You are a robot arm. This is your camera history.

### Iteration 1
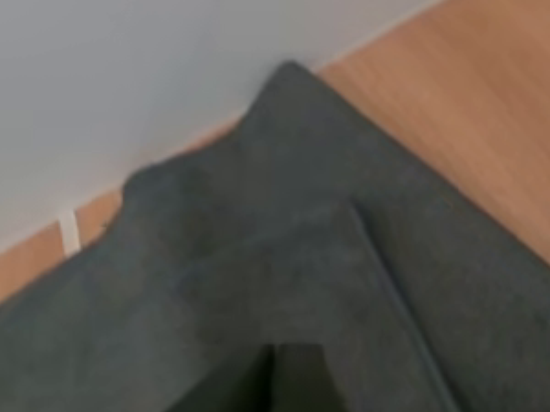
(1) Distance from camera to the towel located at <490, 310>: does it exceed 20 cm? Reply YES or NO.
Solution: YES.
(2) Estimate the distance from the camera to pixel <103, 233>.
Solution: Approximately 48.1 cm.
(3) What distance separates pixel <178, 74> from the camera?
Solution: Approximately 46.4 cm.

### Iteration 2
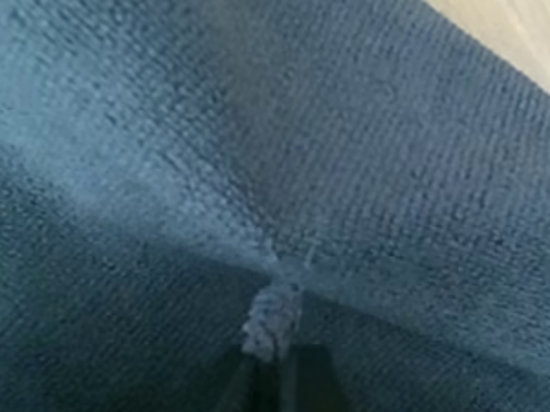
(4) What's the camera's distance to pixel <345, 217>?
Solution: Approximately 14.5 cm.
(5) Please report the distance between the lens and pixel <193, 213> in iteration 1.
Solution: Approximately 45.1 cm.
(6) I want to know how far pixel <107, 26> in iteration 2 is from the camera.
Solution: Approximately 13.9 cm.
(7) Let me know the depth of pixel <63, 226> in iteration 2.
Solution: Approximately 16.1 cm.
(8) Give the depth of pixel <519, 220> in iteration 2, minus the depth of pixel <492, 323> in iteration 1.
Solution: -17.9 cm.
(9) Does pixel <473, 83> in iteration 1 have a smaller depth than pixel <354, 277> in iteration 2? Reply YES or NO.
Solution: NO.
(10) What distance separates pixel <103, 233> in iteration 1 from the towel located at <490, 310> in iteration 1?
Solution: Approximately 26.4 cm.
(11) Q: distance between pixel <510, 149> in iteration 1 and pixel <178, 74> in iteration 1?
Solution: Approximately 21.4 cm.
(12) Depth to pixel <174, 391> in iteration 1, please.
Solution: Approximately 38.1 cm.
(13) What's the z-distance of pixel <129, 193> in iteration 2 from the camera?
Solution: Approximately 14.9 cm.
